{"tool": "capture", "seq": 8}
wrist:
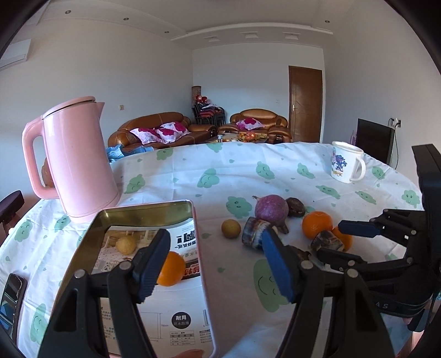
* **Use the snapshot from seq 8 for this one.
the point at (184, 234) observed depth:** 22.8 cm
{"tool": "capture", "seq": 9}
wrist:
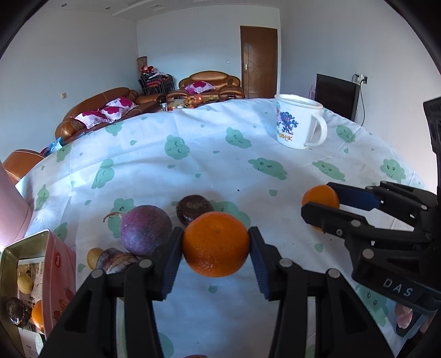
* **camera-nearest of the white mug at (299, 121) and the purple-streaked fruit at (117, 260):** the purple-streaked fruit
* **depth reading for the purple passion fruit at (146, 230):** 12.3 cm
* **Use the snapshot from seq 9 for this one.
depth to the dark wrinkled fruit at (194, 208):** 16.7 cm
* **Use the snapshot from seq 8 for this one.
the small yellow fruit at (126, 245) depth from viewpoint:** 18.7 cm
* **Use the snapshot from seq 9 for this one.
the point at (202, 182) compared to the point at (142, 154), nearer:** the point at (202, 182)
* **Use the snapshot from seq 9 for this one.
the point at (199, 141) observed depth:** 31.9 cm
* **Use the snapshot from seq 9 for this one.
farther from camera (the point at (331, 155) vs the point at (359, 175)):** the point at (331, 155)
